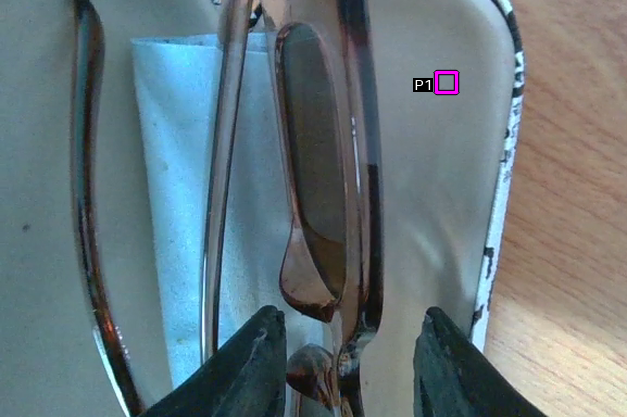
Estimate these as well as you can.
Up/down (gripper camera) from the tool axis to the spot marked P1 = Up
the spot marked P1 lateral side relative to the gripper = Right
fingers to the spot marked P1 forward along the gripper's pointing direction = 2.5 cm
